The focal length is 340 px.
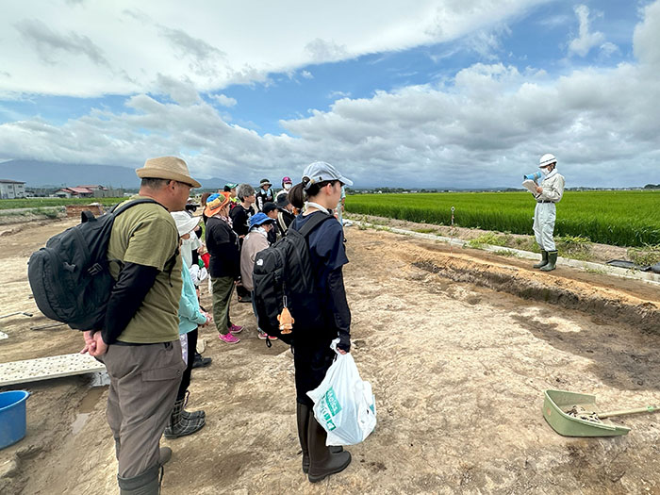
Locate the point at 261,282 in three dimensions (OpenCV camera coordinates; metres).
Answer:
(-0.35, 0.18, 1.73)

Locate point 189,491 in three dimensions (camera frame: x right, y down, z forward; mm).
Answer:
(-852, 1476, 2025)

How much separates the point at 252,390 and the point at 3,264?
11138mm

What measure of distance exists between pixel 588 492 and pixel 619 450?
0.48m

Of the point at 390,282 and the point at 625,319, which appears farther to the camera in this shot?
the point at 390,282

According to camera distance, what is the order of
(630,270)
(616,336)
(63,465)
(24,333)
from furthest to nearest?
(630,270), (24,333), (616,336), (63,465)

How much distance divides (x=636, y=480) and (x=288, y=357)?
2806mm

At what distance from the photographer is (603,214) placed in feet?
29.4

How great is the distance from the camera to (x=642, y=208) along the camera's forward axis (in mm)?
10883

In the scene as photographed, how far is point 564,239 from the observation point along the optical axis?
25.2ft

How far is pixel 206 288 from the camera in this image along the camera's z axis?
671cm

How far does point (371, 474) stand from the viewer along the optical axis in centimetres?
207

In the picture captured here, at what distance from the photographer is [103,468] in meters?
2.31

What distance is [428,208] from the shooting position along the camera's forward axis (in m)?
15.1

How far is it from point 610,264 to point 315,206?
691cm

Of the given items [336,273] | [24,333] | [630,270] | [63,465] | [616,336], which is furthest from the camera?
[630,270]

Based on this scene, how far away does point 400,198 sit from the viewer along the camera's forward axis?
28.4m

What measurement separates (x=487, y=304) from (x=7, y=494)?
542 centimetres

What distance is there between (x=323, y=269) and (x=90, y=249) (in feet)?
3.53

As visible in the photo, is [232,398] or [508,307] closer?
[232,398]

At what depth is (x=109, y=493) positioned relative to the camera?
206cm

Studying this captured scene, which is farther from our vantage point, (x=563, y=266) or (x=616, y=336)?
(x=563, y=266)

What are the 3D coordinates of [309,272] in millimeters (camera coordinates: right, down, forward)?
(-106, 133, 1750)
